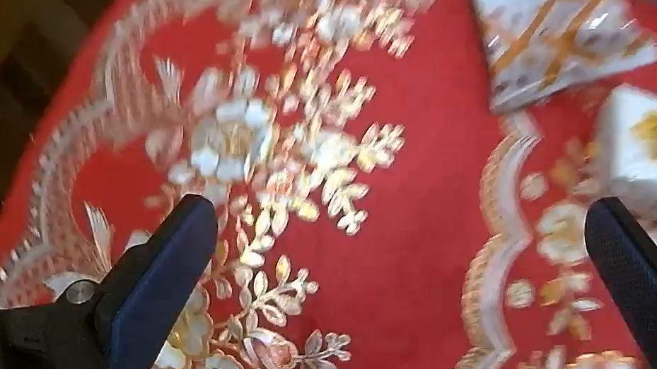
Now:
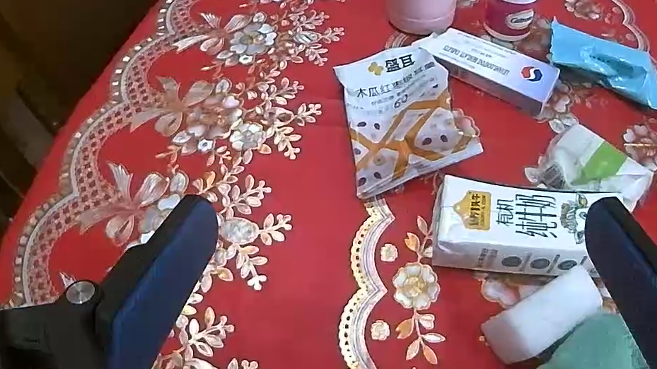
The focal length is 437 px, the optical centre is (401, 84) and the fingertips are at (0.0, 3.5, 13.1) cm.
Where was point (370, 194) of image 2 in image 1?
[509, 105]
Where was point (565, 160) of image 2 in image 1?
out of view
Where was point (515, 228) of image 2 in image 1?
out of view
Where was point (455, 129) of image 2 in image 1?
[626, 28]
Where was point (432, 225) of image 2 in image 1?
[592, 152]
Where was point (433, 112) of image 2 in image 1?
[598, 3]
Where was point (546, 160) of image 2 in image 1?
out of view
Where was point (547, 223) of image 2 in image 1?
out of view
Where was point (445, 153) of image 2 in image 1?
[611, 57]
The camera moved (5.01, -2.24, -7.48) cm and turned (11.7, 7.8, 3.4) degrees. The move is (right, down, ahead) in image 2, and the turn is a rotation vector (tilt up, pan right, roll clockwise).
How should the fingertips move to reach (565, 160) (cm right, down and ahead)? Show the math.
Same point in image 1: out of view, so can't triangulate
Estimated depth ≈ 30.6 cm
Right of the camera ≈ 12.2 cm
Down from the camera ≈ 5.7 cm
Offset = (right, down, depth) − fingertips = (12.2, 5.7, 30.6) − (0.0, 3.5, 13.1) = (12.2, 2.2, 17.5) cm
Between the fingers? no
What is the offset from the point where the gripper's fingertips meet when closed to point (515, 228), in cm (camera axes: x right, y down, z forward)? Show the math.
Same point in image 1: out of view, so can't triangulate
Estimated depth ≈ 24.5 cm
Right of the camera ≈ 6.8 cm
Down from the camera ≈ 8.6 cm
Offset = (right, down, depth) − fingertips = (6.8, 8.6, 24.5) − (0.0, 3.5, 13.1) = (6.8, 5.1, 11.4) cm
Between the fingers? no
